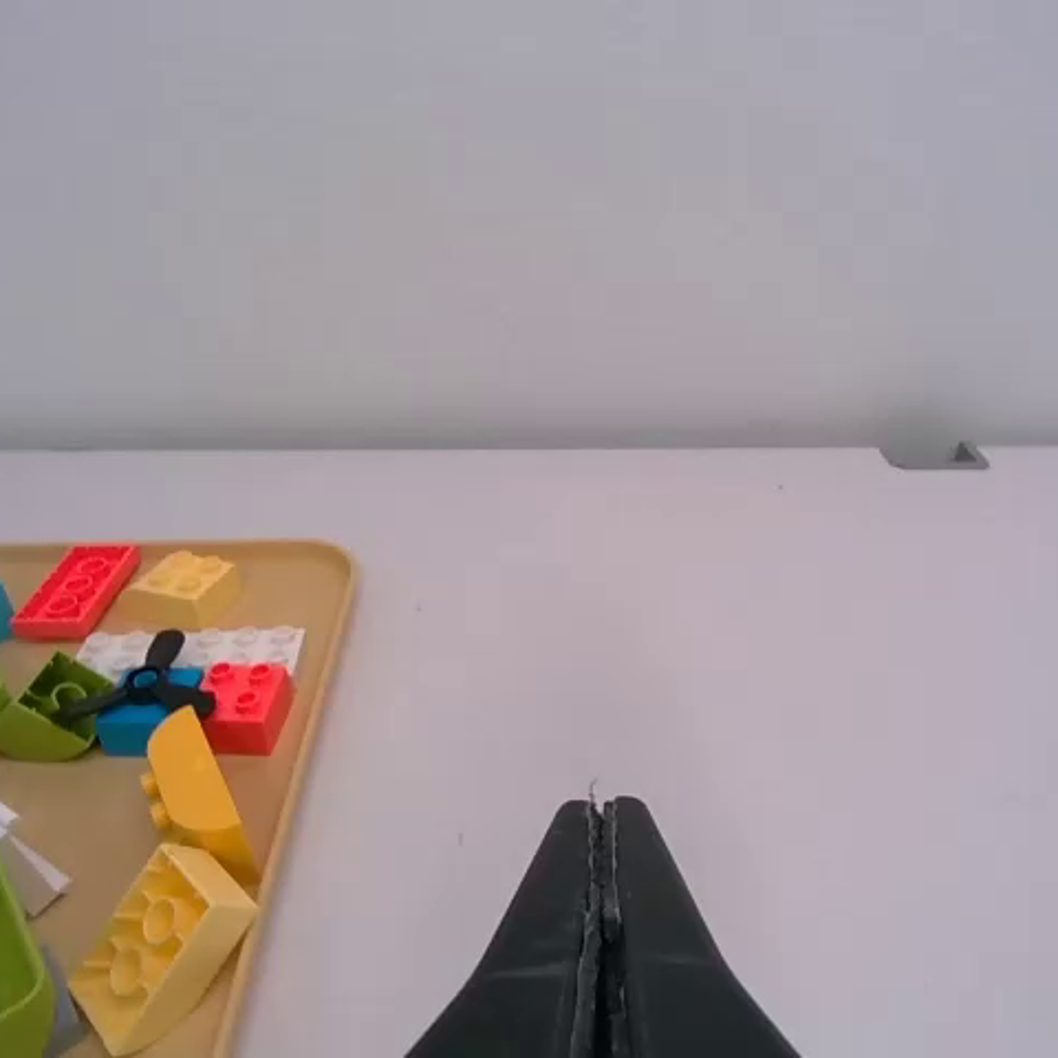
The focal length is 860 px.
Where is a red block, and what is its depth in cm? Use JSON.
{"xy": [89, 578], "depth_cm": 42.0}
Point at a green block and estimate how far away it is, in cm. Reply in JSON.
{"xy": [25, 732], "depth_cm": 32.4}
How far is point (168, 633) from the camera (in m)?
0.362
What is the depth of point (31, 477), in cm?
51.8
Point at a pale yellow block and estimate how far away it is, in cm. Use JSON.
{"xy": [186, 594], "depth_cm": 40.1}
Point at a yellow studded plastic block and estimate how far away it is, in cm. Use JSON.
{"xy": [181, 920], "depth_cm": 25.0}
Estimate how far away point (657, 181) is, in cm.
51.1
